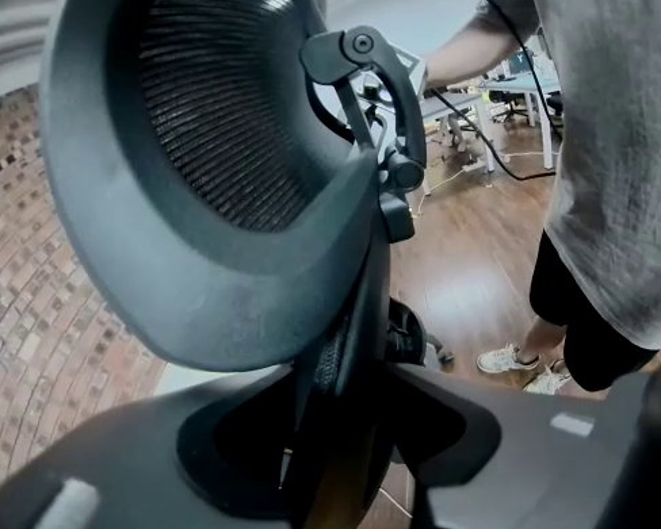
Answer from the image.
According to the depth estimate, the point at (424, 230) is 58.9 in from the camera.
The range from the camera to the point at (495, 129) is 78.2 in.
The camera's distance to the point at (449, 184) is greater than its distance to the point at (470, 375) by 39.1 in.
